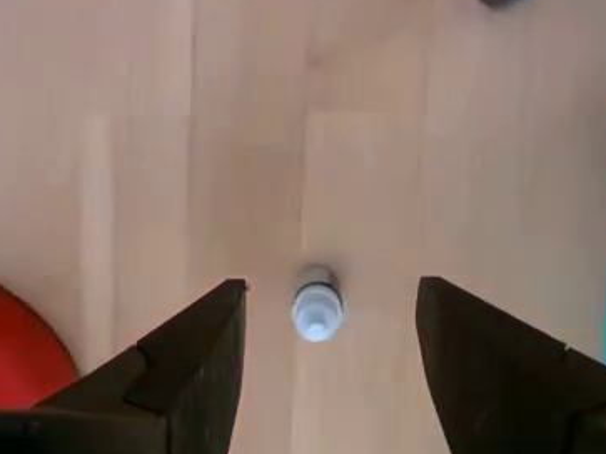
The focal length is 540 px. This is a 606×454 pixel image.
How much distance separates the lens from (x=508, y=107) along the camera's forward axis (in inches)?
8.70

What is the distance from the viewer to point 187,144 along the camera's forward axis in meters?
0.23

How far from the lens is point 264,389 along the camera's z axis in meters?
0.24

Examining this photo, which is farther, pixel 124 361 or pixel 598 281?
pixel 598 281

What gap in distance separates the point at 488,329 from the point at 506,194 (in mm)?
158

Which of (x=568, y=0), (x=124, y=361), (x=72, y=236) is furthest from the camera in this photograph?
(x=72, y=236)

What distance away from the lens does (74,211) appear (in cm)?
23.3

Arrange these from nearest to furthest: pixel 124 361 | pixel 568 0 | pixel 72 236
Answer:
1. pixel 124 361
2. pixel 568 0
3. pixel 72 236

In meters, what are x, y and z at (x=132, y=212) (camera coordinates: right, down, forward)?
(-0.074, -0.006, 0.232)

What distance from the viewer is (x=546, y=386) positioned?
65 mm

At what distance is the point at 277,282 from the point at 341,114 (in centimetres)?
7.6

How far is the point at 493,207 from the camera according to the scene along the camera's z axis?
0.23m

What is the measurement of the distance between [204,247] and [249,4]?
0.340ft

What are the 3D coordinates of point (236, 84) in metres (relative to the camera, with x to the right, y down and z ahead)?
(-0.028, -0.059, 0.222)

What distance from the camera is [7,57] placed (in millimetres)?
224

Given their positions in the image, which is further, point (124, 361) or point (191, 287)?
point (191, 287)

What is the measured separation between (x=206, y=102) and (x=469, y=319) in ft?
0.55

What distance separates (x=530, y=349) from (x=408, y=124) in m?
0.16

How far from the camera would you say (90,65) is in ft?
0.73

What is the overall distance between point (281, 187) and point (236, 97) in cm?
4.2

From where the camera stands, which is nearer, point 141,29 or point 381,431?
point 141,29

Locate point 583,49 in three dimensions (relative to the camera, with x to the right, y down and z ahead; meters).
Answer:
(0.113, -0.072, 0.217)

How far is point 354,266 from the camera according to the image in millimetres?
232
